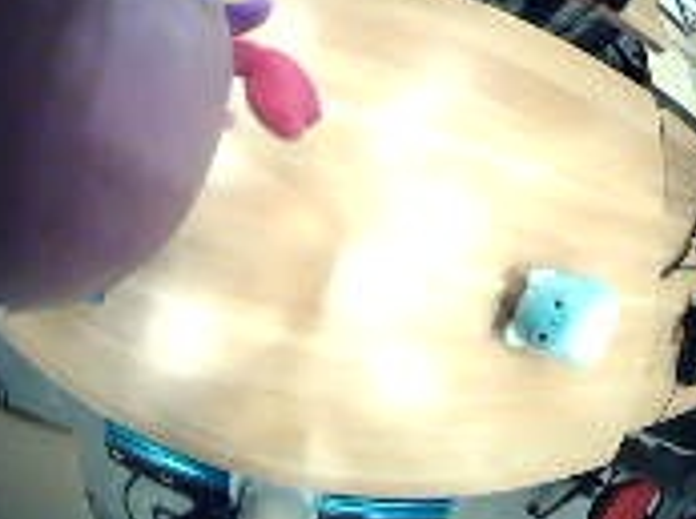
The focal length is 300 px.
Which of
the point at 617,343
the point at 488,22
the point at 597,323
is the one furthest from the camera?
the point at 617,343

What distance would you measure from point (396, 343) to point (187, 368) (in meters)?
0.244

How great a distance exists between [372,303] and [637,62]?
5.718 ft

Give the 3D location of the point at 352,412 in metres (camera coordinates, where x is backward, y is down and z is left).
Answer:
(-0.358, 0.182, -0.001)

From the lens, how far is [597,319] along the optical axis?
27.0 cm

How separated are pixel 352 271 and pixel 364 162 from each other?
0.123m

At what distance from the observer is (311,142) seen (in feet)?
1.087

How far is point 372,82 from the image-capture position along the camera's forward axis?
12.92 inches

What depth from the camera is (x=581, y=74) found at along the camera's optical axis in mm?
338

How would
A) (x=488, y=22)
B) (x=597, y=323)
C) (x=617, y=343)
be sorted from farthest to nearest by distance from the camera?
1. (x=617, y=343)
2. (x=488, y=22)
3. (x=597, y=323)

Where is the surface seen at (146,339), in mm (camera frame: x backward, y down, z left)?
(-341, 112, 240)

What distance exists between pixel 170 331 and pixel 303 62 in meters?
0.363

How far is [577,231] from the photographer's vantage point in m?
0.357

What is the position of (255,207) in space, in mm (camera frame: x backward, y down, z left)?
(-335, -54, 104)

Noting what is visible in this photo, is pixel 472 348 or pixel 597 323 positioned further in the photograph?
pixel 472 348

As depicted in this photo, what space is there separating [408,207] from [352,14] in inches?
10.94

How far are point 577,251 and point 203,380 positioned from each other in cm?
50.3

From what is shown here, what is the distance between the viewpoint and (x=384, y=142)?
13.20 inches

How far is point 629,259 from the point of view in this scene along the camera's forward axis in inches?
14.41

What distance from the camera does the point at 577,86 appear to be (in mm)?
340

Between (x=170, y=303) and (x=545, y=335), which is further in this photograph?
(x=170, y=303)

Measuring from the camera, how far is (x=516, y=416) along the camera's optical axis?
1.221 ft

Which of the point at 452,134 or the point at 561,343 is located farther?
the point at 452,134
